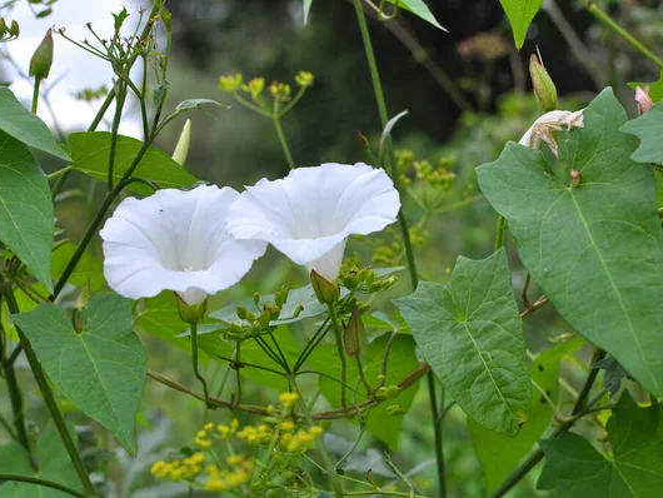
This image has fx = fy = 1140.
1. What does the green seed pod at (543, 85) measure lengthwise? Measure in cm. Round it.
2 cm
2. What's the real length of the white bindweed flower at (315, 212), longest dimension? Measure in cm. Round it.
6 cm
3. Depth to the white bindweed flower at (315, 212), please. Measure in cm. Round it.
43 cm
4. Measure the straight-line distance from the green seed pod at (543, 85) to the white bindweed flower at (315, 212). Measure in cm. Round it.
10 cm
